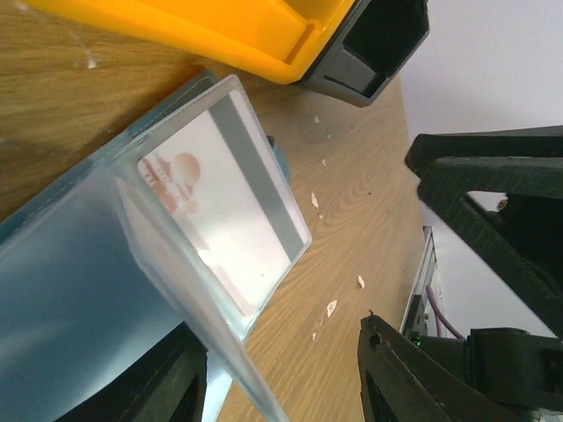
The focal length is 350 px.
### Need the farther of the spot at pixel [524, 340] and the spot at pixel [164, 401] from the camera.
The spot at pixel [524, 340].

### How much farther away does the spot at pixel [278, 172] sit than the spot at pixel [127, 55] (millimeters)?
Approximately 41 mm.

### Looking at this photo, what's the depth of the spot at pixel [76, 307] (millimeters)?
Approximately 100 mm.

